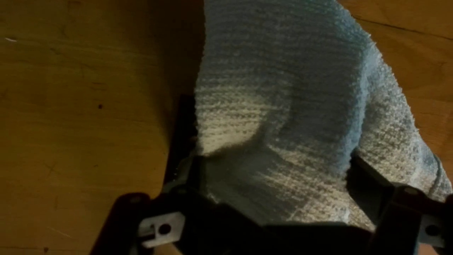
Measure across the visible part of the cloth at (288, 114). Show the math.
Actual size ≈ 12.8 cm
Opposite edges: (196, 114), (411, 114)
Size in pixels = 411 − 196 = 215 px
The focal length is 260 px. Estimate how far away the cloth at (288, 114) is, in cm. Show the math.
Distance = focal length × actual size / size in pixels = 260 × 12.8 / 215 = 15.5 cm
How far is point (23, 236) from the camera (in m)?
0.28
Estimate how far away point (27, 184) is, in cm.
27.5
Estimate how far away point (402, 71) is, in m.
0.32
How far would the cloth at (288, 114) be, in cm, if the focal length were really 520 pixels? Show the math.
Distance = focal length × actual size / size in pixels = 520 × 12.8 / 215 = 31.0 cm
